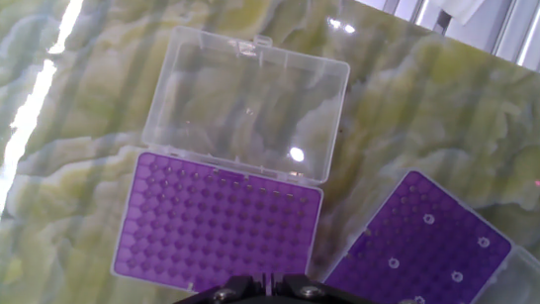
### So which is further, the spot at pixel [447, 227] or the spot at pixel [94, 297]?
A. the spot at pixel [447, 227] B. the spot at pixel [94, 297]
B

### The spot at pixel [314, 6] to the spot at pixel [136, 67], how far?
A. 14 centimeters B. 7 centimeters
A

### What's the camera's distance to the spot at pixel [136, 67]?
A. 6 centimeters B. 10 centimeters C. 18 centimeters D. 33 centimeters
D

### Distance from the spot at pixel [447, 227] to the spot at pixel [238, 145]?
A. 10 centimeters B. 24 centimeters C. 15 centimeters
C

